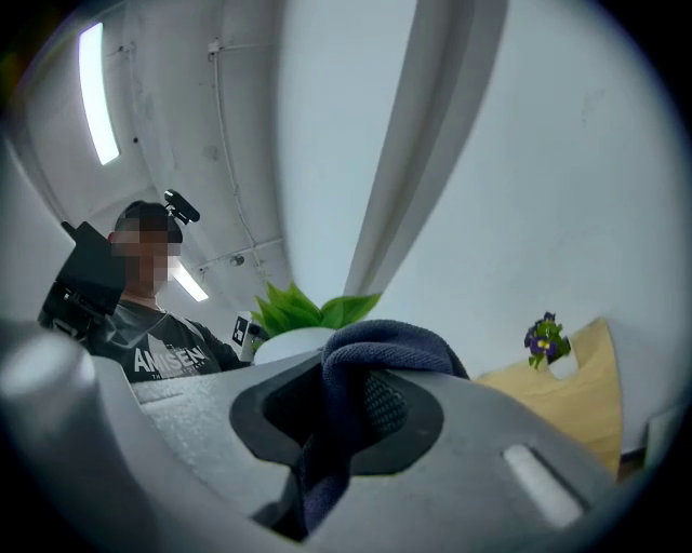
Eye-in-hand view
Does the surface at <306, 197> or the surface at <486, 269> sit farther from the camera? The surface at <306, 197>
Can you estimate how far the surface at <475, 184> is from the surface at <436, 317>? About 0.539 m
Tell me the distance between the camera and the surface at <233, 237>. About 2.137 m
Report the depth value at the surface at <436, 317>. About 0.655 m
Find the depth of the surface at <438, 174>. About 0.438 m
